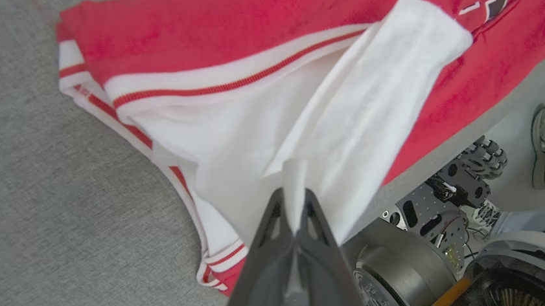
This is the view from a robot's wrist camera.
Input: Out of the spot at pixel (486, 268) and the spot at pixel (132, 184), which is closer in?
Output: the spot at pixel (132, 184)
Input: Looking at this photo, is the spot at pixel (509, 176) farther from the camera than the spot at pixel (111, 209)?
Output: yes
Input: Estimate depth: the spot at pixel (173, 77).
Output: 14.2 centimeters
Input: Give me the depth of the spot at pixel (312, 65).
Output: 16.3 centimeters
